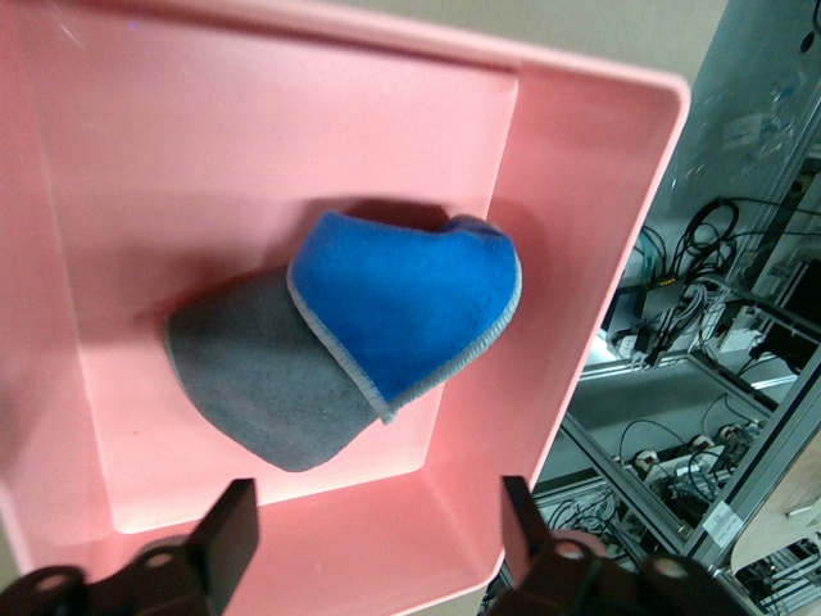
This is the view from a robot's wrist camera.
1. Is the gripper pointing at the cloth at pixel (347,347) tightly enough, meaning within 2.4 cm?
Nope
2. How far into the scene is the cloth at pixel (347,347), counting from the camera? (Unit: centimetres) Round it.
22 cm
3. Compared with the jaws, is the pink bin at pixel (604,231) on the left or the right?
Right
4. How far in front of the tool tip does the pink bin at pixel (604,231) sit along the gripper's axis, ignoring sideways offset? (Unit: centimetres) Round it.
7 cm
